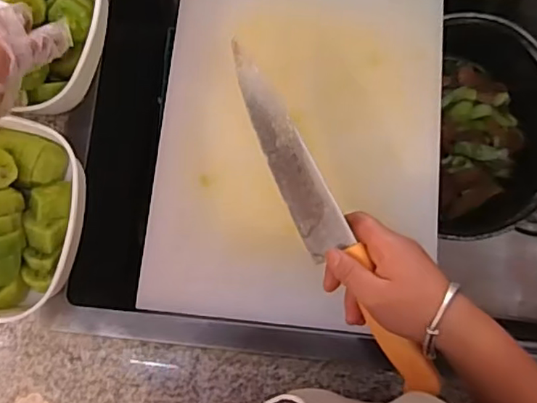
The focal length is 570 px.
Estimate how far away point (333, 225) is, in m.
0.44
